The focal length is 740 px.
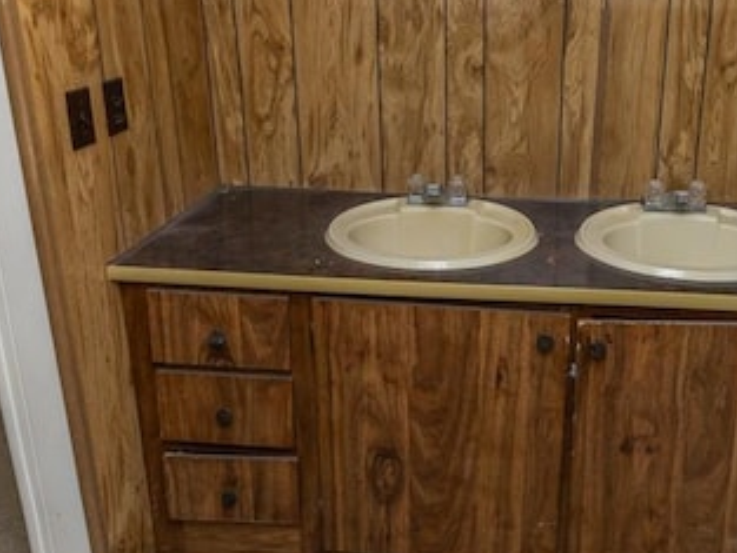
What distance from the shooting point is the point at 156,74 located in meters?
1.73

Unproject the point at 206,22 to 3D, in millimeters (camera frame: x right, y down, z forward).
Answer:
(-409, -654, 1913)

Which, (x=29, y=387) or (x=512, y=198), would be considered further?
(x=512, y=198)

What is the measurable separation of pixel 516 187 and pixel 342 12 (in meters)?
0.63

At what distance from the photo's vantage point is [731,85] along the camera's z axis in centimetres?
167

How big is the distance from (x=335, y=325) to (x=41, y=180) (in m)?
0.61

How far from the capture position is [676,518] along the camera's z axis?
156cm

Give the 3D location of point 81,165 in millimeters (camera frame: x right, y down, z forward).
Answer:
(-541, -220, 1505)

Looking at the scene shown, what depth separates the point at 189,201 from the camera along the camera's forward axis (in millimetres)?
1937

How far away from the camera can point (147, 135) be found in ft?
5.66

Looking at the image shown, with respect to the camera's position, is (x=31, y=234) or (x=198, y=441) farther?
(x=198, y=441)

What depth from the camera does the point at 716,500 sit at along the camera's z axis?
1.52 m

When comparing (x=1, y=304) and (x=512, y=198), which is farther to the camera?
(x=512, y=198)

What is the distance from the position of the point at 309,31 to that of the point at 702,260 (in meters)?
1.14

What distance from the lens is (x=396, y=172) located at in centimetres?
197

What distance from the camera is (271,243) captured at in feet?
5.60

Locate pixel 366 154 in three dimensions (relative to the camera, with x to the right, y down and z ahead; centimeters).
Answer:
(0, -33, 197)

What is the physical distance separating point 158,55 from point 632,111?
113 centimetres

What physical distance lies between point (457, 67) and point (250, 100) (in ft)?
1.83

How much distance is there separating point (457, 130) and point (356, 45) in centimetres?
34

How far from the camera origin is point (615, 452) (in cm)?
153
